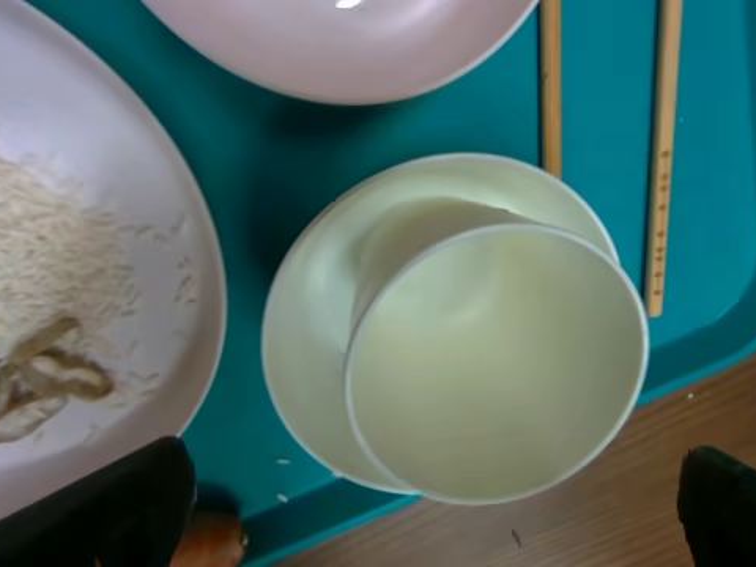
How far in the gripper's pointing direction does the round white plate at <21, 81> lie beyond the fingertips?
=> 9.1cm
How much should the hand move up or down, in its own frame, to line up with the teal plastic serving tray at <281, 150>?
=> 3.6cm up
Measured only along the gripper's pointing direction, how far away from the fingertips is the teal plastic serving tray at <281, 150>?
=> 11.0cm
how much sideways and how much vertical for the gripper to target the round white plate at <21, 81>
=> 12.4cm to the left and 6.0cm up
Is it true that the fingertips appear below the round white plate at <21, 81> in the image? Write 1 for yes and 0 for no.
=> 1
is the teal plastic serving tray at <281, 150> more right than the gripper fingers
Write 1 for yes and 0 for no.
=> 0
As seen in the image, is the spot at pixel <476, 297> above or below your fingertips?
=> above
